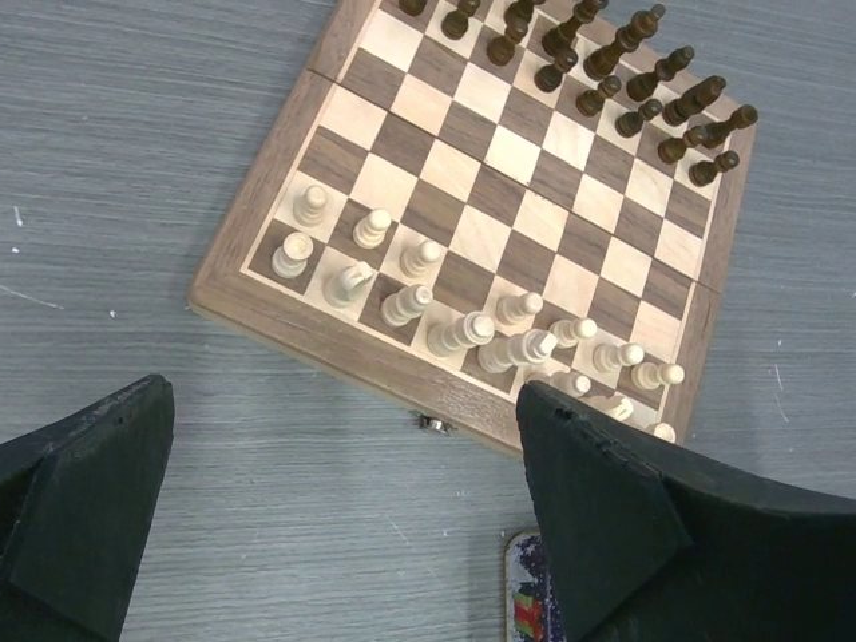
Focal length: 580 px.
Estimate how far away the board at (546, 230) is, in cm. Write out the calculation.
Physical size ≈ 28.8 cm
Edges: (281, 111), (717, 307)
Apparent size = √((717 − 281)² + (307 − 111)²) = 478 px
Distance from the camera = focal length × physical size ÷ apparent size = 580 × 28.8 ÷ 478 = 34.9 cm
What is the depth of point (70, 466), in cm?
9.5
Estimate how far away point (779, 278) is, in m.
0.410
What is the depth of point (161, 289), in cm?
29.9
